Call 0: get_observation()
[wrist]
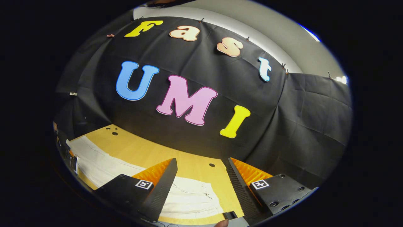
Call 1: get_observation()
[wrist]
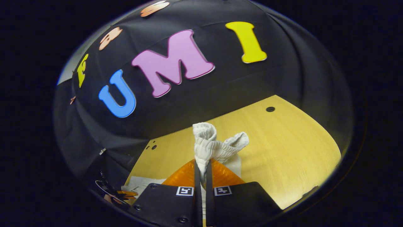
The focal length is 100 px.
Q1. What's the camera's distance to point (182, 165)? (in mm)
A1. About 412 millimeters.

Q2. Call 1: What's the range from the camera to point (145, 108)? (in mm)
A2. About 518 millimeters.

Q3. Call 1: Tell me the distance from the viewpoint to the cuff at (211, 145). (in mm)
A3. About 123 millimeters.

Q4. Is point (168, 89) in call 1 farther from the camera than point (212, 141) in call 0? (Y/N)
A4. N.

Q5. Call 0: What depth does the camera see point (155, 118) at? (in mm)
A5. About 637 millimeters.

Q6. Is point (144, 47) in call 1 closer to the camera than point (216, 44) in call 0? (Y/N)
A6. Y.

